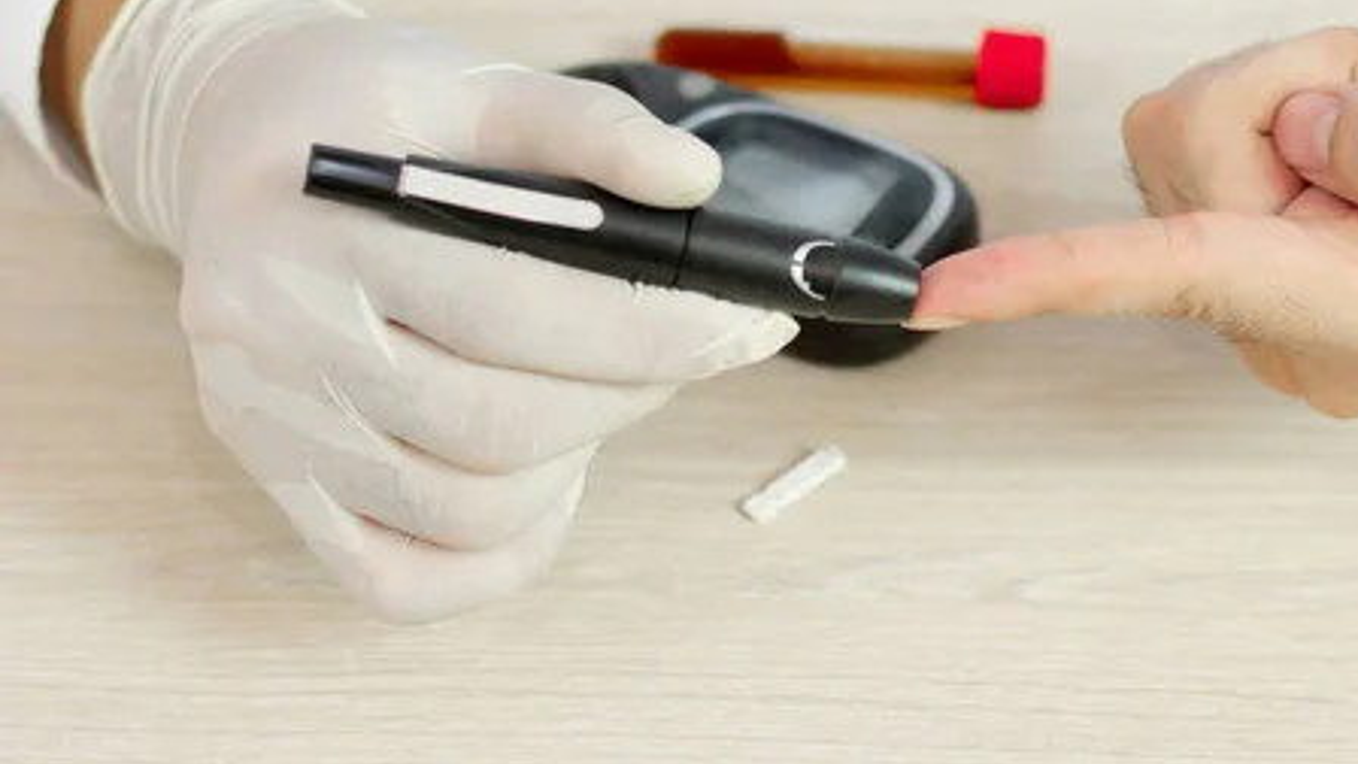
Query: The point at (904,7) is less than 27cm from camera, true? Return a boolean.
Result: false
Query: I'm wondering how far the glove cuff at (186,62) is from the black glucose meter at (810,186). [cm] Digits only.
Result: 14.7
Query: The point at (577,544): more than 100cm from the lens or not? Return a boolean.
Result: false
